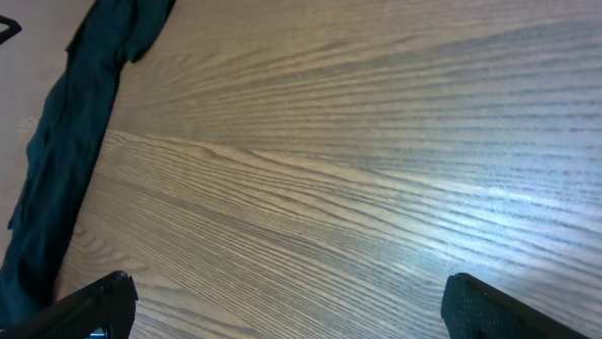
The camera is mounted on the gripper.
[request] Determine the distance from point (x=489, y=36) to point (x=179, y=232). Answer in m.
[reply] 0.359 m
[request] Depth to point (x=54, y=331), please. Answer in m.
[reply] 0.062 m
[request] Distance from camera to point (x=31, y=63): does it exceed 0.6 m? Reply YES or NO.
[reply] YES
